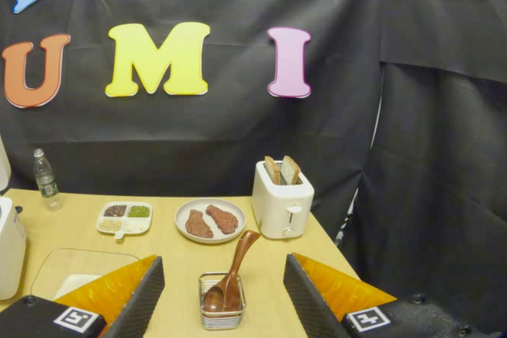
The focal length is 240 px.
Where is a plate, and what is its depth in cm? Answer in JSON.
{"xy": [198, 204], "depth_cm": 75.8}
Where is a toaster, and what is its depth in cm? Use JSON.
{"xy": [278, 201], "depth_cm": 57.1}
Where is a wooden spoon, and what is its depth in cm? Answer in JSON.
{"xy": [222, 299], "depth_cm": 35.9}
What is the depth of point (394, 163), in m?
0.836
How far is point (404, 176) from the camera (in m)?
0.783
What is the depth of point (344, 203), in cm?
110.9
